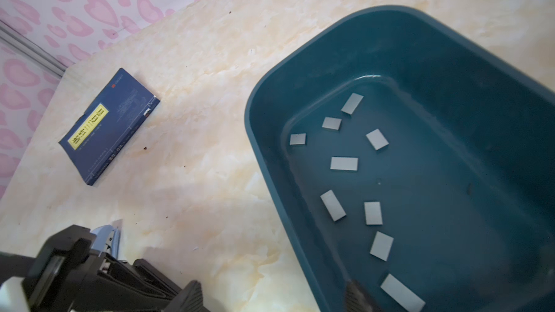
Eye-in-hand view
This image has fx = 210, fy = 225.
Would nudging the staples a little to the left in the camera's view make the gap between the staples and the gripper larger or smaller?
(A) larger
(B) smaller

B

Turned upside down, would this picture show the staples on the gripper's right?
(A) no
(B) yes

A

